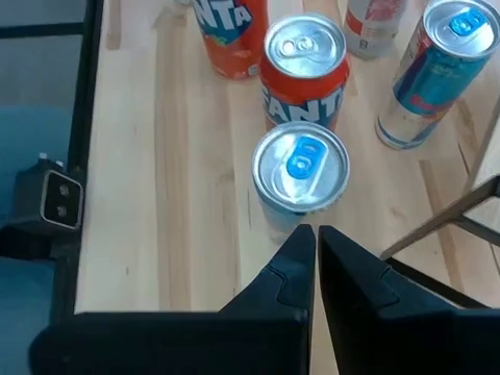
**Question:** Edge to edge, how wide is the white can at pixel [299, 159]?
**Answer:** 53 mm.

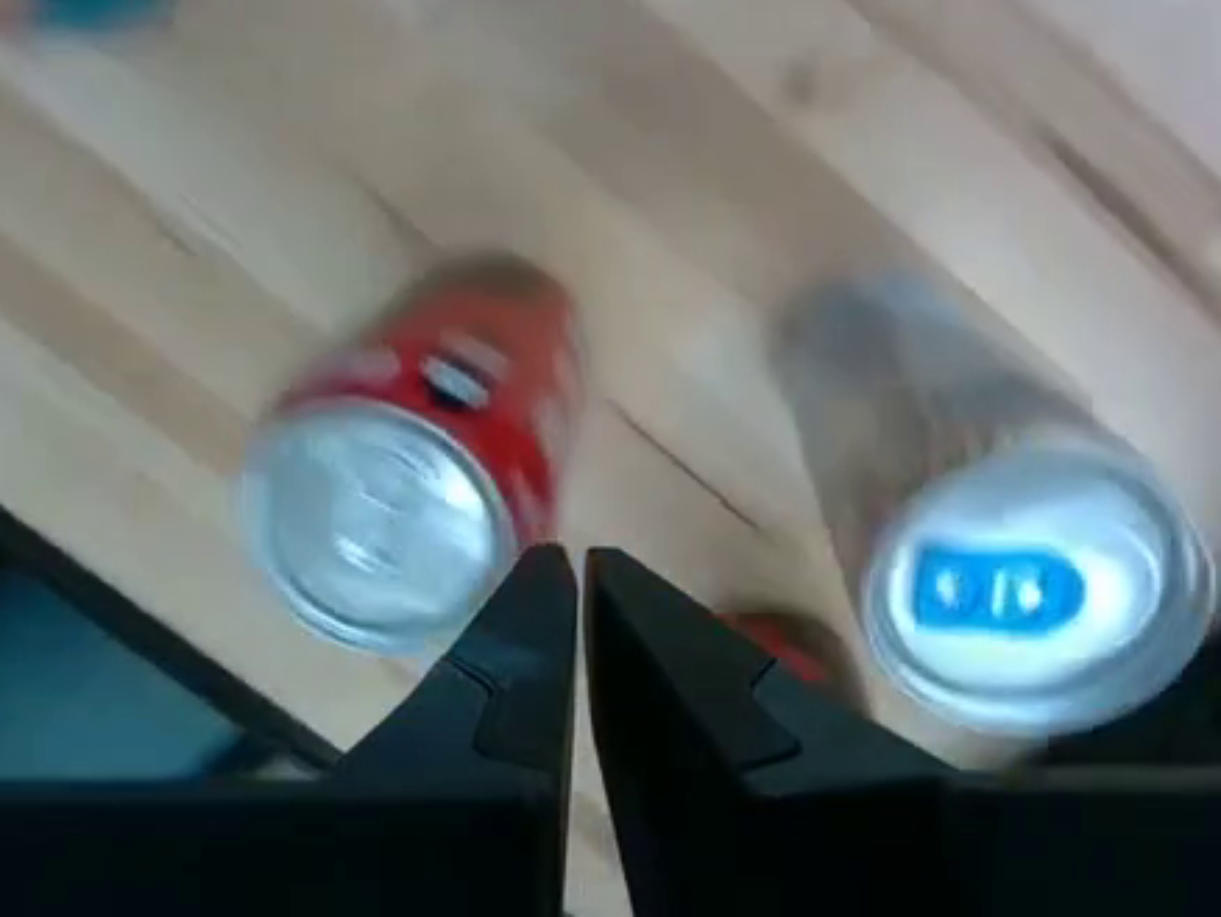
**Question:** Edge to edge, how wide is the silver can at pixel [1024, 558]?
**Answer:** 52 mm.

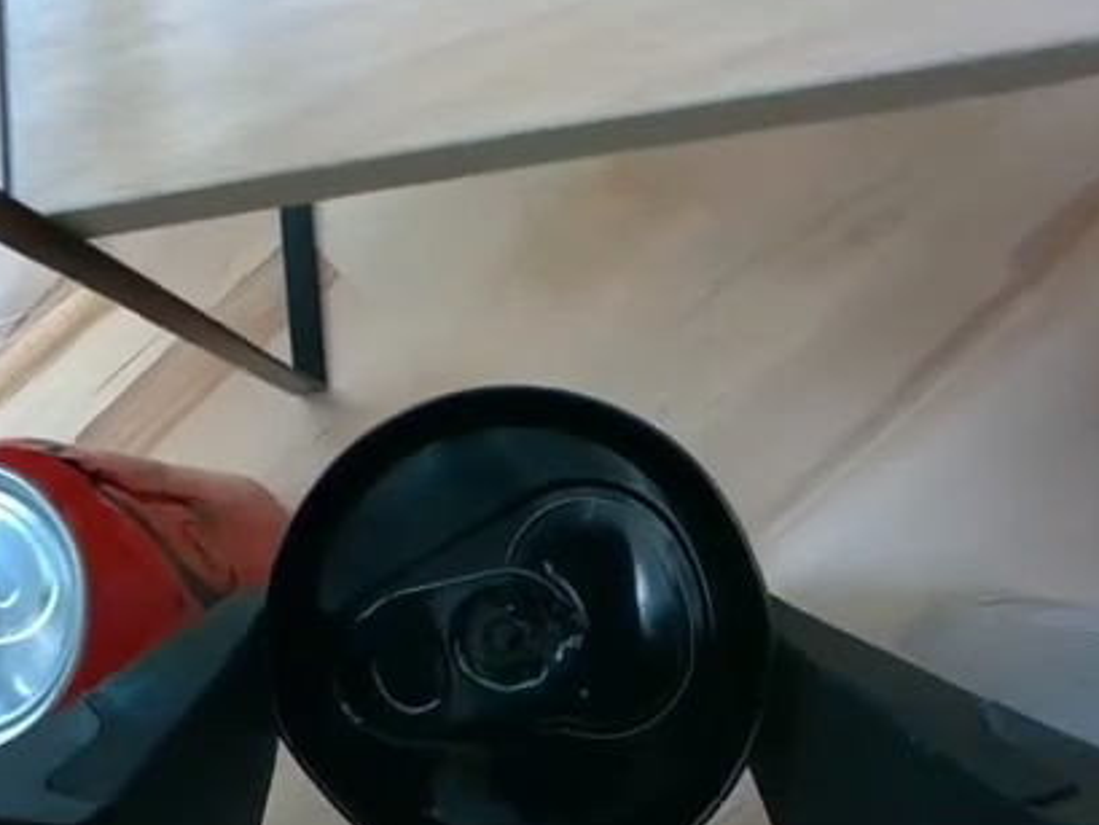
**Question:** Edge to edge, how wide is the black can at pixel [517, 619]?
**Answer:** 53 mm.

